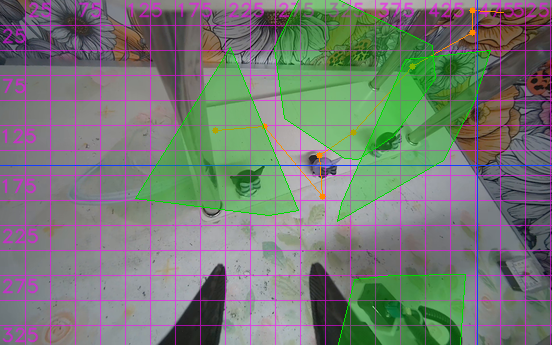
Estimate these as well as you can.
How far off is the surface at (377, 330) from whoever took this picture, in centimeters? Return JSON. {"result_cm": 22.1}
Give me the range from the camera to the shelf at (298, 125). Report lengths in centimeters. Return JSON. {"result_cm": 39.9}
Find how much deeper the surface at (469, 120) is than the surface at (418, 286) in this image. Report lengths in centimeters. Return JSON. {"result_cm": 23.7}
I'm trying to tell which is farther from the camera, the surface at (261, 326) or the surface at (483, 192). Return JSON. {"result": "surface at (483, 192)"}
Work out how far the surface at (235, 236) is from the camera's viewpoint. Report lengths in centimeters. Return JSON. {"result_cm": 34.8}
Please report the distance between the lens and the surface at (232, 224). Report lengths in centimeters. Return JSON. {"result_cm": 35.6}
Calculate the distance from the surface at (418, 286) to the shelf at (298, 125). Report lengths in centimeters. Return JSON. {"result_cm": 37.6}
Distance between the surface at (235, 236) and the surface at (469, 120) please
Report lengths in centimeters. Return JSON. {"result_cm": 79.1}
